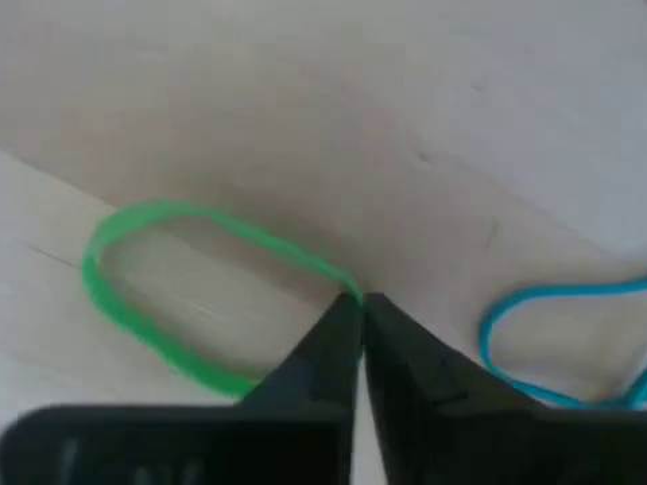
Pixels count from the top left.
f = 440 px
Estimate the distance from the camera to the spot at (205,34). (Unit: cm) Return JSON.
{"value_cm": 8.6}
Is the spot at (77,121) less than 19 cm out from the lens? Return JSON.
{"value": true}
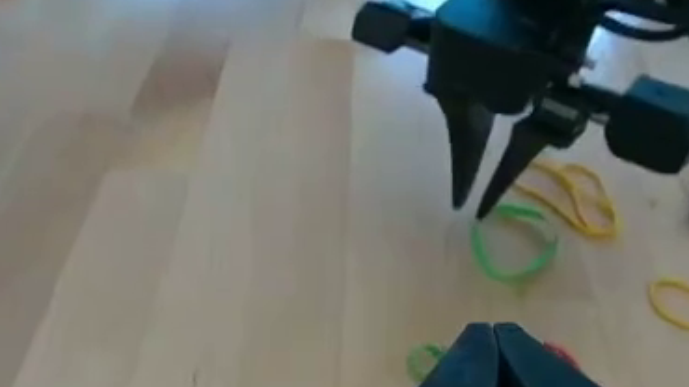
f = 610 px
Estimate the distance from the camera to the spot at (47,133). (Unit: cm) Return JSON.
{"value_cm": 38.8}
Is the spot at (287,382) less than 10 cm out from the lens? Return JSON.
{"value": false}
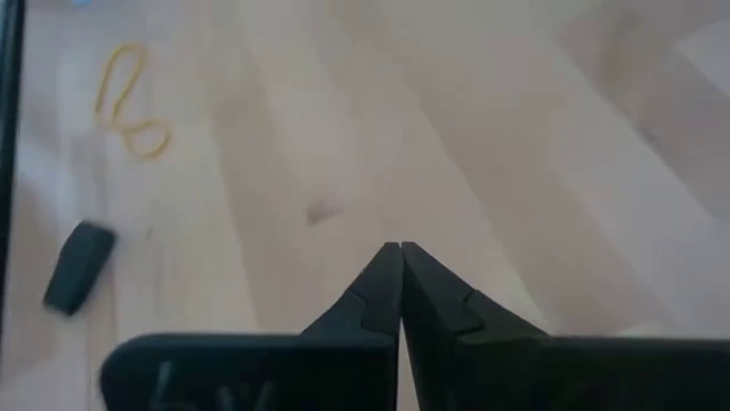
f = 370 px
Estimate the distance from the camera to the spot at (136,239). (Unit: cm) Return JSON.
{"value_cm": 25.6}
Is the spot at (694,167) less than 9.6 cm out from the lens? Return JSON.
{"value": false}
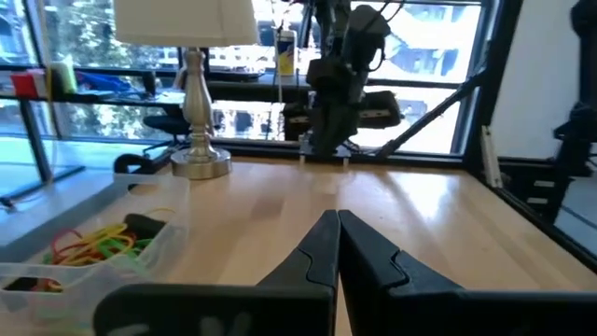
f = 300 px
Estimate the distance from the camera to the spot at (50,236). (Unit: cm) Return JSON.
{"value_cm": 39.4}
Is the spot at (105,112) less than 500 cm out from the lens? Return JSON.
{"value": true}
